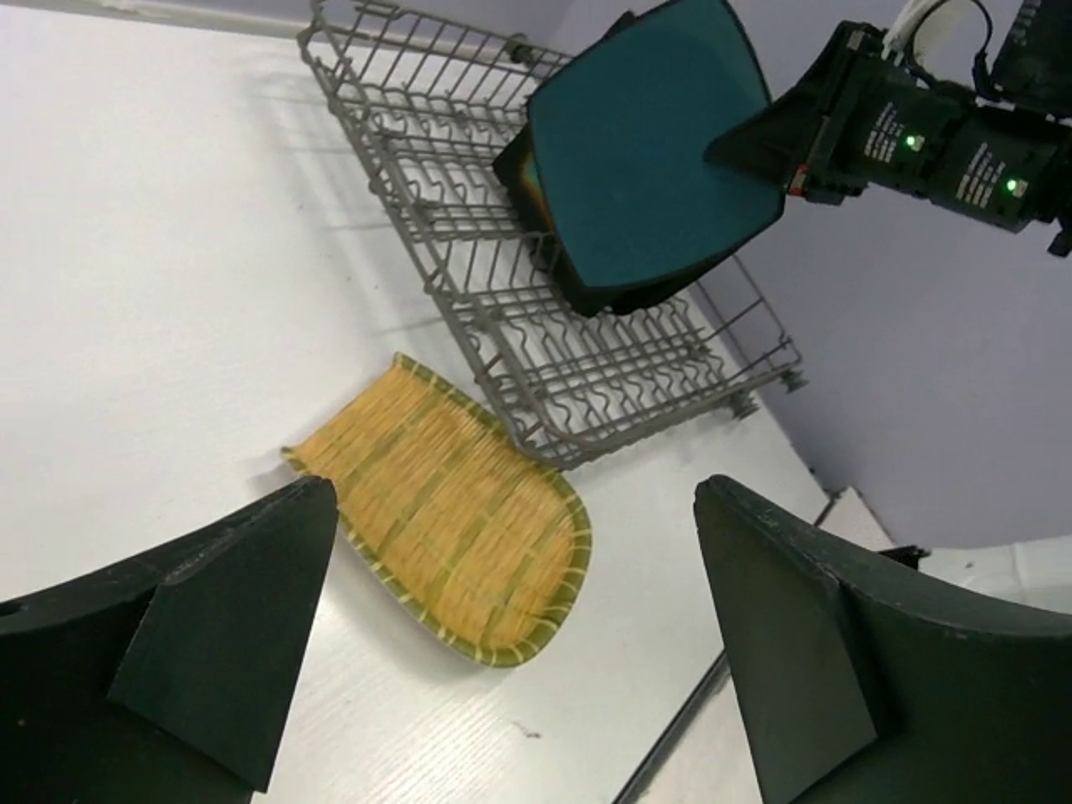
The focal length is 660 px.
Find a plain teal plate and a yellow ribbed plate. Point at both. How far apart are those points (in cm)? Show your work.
Plain teal plate: pixel (654, 153), depth ~ 49.0 cm
Yellow ribbed plate: pixel (444, 511), depth ~ 46.1 cm
Difference in the image plane ~ 30.5 cm
Depth difference = 49.0 - 46.1 = 2.9 cm
Total distance = sqrt(difference in the image plane**2 + depth difference**2) = sqrt(30.5**2 + 2.9**2) = 30.6 cm
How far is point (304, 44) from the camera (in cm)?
53.6
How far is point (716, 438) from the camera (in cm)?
72.2
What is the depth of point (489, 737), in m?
0.410
